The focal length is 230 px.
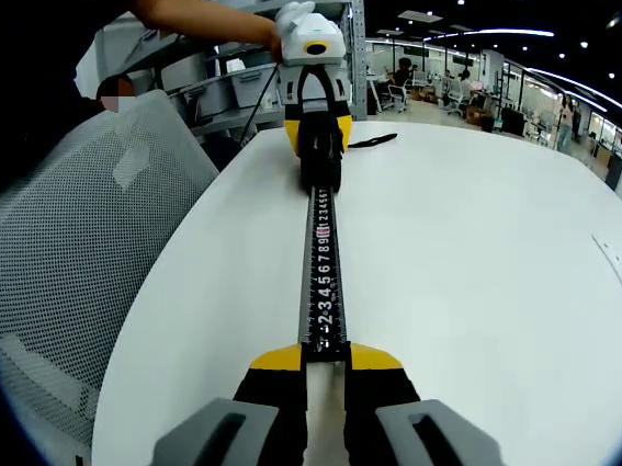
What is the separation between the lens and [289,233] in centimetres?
21.5

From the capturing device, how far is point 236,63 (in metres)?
2.27

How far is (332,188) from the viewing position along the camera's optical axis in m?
0.25

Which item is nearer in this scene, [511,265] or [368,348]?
[368,348]

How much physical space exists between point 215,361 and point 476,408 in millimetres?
163

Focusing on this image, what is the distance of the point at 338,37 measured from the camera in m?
0.20

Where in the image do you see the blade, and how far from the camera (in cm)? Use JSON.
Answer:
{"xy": [321, 268], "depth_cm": 16.5}

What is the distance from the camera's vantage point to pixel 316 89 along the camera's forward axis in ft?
3.30

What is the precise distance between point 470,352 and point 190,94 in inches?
62.87

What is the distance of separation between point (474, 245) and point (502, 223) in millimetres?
67

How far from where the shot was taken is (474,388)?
0.287 ft

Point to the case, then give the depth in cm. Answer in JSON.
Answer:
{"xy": [321, 152], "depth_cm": 23.7}

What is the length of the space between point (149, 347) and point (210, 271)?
0.283 feet

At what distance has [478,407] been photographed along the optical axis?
0.08m

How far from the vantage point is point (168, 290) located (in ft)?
0.57

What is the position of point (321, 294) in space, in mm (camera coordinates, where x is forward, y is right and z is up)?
(147, 7, -40)

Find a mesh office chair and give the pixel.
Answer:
[74, 241]

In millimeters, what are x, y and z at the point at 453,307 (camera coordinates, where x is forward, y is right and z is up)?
(134, 99, -52)

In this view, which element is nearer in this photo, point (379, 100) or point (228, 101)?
point (228, 101)

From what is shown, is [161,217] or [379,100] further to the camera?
[379,100]
